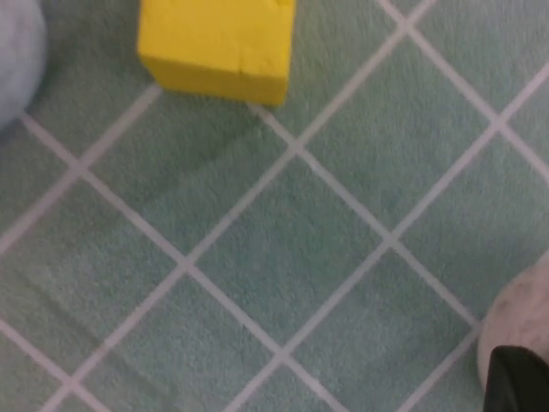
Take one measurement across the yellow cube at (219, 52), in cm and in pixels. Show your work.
Real span ≈ 3.7 cm
Edge pixels: (138, 52), (289, 52)
Span in pixels = 289 - 138 = 151 px
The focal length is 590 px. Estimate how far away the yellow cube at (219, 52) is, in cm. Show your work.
Depth = focal length × real span / span in pixels = 590 × 3.7 / 151 = 14.5 cm
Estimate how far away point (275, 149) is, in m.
0.187
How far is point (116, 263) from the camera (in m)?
0.183
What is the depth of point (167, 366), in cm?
18.5
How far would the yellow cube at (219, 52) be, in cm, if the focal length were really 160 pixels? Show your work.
Depth = focal length × real span / span in pixels = 160 × 3.7 / 151 = 3.9 cm
